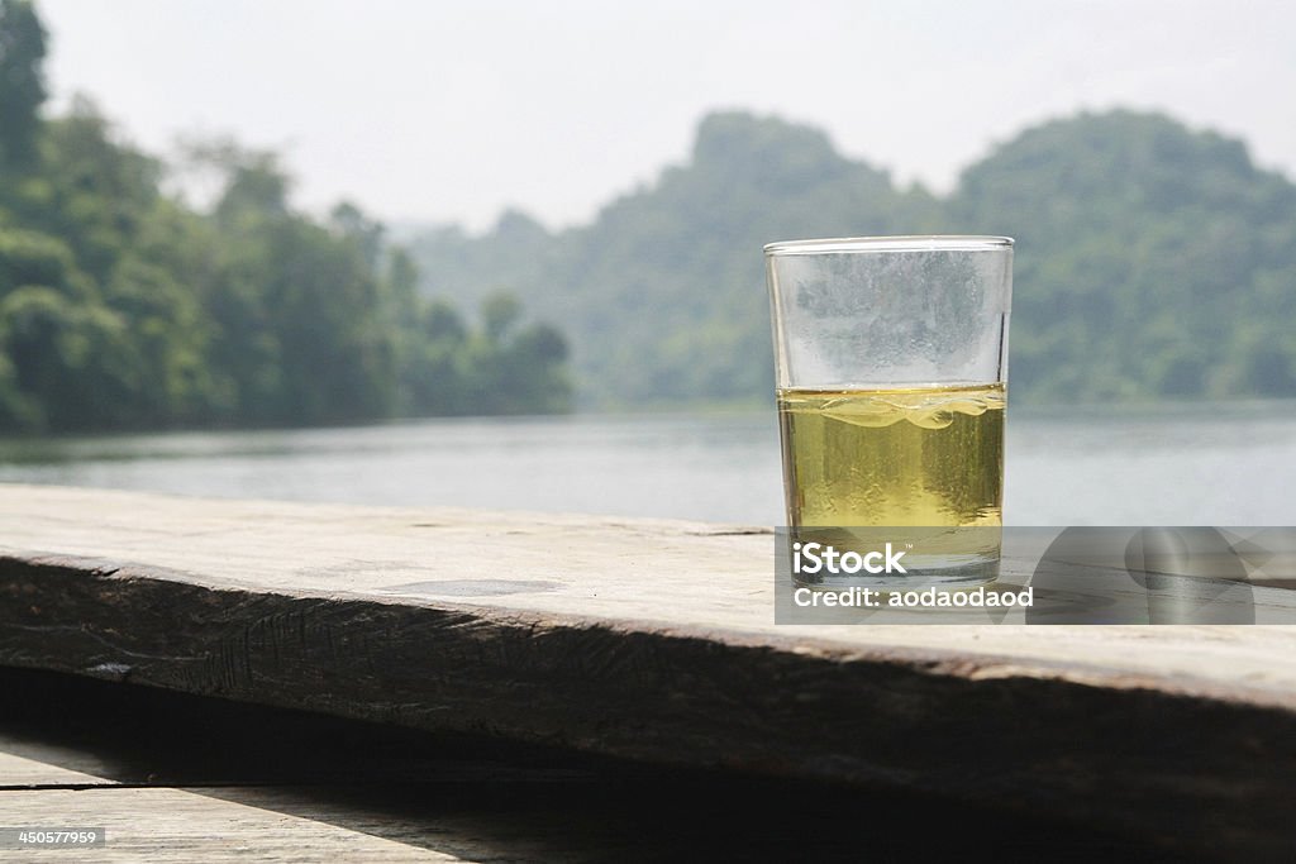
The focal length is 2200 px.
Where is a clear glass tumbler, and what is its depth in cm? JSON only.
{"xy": [895, 401], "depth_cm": 69.9}
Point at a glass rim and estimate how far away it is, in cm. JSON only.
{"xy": [892, 246], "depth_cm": 70.0}
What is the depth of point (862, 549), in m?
0.699
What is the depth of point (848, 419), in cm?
70.2
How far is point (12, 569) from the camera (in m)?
0.873
